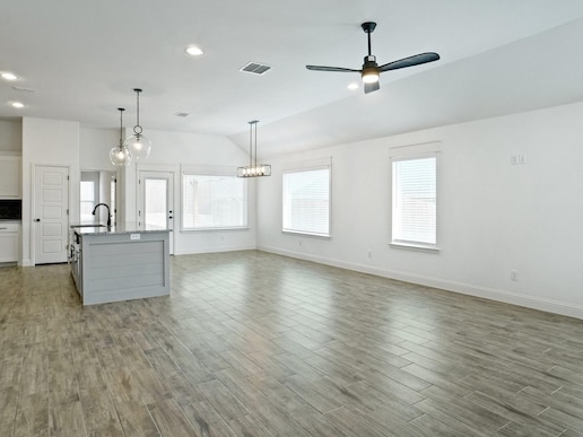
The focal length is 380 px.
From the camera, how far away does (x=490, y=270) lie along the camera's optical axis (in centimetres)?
529

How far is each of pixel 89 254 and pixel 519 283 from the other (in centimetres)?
557

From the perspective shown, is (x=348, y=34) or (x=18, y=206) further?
(x=18, y=206)

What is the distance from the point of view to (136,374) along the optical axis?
9.54 ft

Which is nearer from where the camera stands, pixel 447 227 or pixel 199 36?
pixel 199 36

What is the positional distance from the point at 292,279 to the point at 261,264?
161cm

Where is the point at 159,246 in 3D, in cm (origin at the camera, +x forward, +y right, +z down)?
(529, -186, 40)

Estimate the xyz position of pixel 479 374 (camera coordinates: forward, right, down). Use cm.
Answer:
(297, 145, 120)

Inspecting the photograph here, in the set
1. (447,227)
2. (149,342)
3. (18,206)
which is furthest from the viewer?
(18,206)

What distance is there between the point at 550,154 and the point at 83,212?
34.2 ft

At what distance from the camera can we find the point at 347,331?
3.91m

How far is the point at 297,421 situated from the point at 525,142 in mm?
4521

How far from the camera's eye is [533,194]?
4.84 metres

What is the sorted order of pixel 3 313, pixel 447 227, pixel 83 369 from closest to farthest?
pixel 83 369
pixel 3 313
pixel 447 227

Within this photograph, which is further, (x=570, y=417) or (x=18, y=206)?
(x=18, y=206)

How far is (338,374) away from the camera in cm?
294

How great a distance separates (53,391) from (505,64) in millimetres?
5326

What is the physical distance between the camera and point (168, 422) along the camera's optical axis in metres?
2.28

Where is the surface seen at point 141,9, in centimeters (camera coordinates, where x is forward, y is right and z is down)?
(321, -130, -182)

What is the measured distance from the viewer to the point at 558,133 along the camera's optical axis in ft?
15.0

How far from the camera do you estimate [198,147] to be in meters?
9.40

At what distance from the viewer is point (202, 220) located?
963 cm

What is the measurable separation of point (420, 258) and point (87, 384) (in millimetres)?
5017
